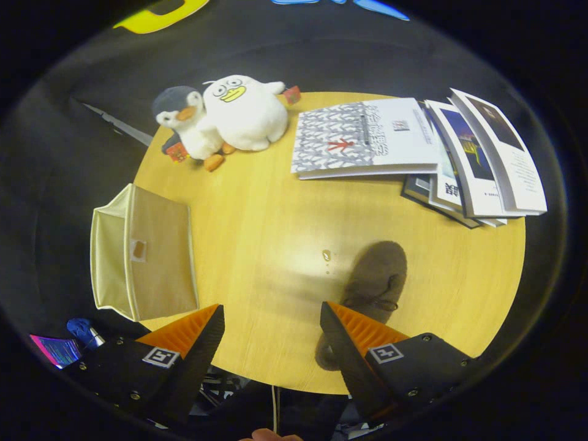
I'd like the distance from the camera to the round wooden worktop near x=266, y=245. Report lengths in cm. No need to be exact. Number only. 36
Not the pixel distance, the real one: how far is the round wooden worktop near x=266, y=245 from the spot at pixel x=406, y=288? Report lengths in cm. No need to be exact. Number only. 26
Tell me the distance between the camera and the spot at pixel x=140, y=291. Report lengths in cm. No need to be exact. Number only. 23
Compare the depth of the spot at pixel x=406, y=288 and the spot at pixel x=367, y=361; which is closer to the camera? spot at pixel x=367, y=361
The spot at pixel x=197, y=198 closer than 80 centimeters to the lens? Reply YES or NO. YES
